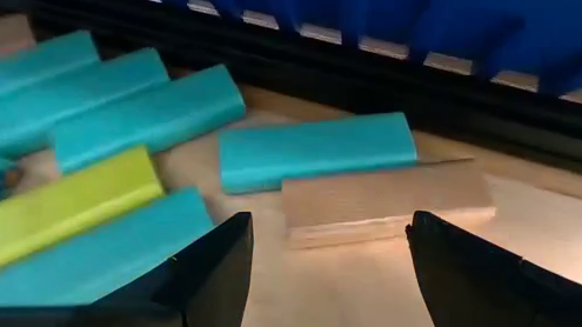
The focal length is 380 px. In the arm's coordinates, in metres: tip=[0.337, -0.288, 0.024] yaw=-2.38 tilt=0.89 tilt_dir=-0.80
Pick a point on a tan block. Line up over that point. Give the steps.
Tan block: at (386, 208)
Going straight down, the gripper lands at: (329, 258)
Gap right in the picture ≈ 0.019 m
Gap up in the picture ≈ 0.013 m
Picture right, in the arm's axes = (cos(yaw), sin(yaw)) = (cos(-2.38), sin(-2.38)) = (-0.724, -0.690)
Picture up, in the arm's axes = (-sin(yaw), cos(yaw)) = (0.690, -0.724)
Move = gap right · picture right + gap up · picture up = 0.019 · (-0.724, -0.690) + 0.013 · (0.690, -0.724) = (-0.005, -0.023) m
Target = tip + move = (0.337, -0.288) + (-0.005, -0.023) = (0.332, -0.311) m
Length of the move = √((-0.005)² + (-0.023)²) = 0.024 m
Lined up before the move (within 0.02 m)? 0.024 ≥ 0.02, so no
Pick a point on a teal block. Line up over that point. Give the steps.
Teal block: at (315, 151)
Going straight down, the gripper lands at: (329, 258)
Gap right in the picture ≈ -0.004 m
Gap up in the picture ≈ 0.037 m
Picture right, in the arm's axes = (cos(yaw), sin(yaw)) = (cos(-2.38), sin(-2.38)) = (-0.724, -0.690)
Picture up, in the arm's axes = (-sin(yaw), cos(yaw)) = (0.690, -0.724)
Move = gap right · picture right + gap up · picture up = -0.004 · (-0.724, -0.690) + 0.037 · (0.690, -0.724) = (0.028, -0.024) m
Target = tip + move = (0.337, -0.288) + (0.028, -0.024) = (0.365, -0.312) m
Length of the move = √(0.028² + (-0.024)²) = 0.037 m
Lined up before the move (within 0.02 m)? 0.037 ≥ 0.02, so no
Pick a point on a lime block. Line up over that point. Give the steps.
Lime block: at (47, 218)
Going straight down, the gripper lands at: (329, 258)
Gap right in the picture ≈ -0.096 m
Gap up in the picture ≈ 0.009 m
Picture right, in the arm's axes = (cos(yaw), sin(yaw)) = (cos(-2.38), sin(-2.38)) = (-0.724, -0.690)
Picture up, in the arm's axes = (-sin(yaw), cos(yaw)) = (0.690, -0.724)
Move = gap right · picture right + gap up · picture up = -0.096 · (-0.724, -0.690) + 0.009 · (0.690, -0.724) = (0.076, 0.060) m
Target = tip + move = (0.337, -0.288) + (0.076, 0.060) = (0.413, -0.228) m
Length of the move = √(0.076² + 0.060²) = 0.097 m
Lined up before the move (within 0.02 m)? 0.097 ≥ 0.02, so no
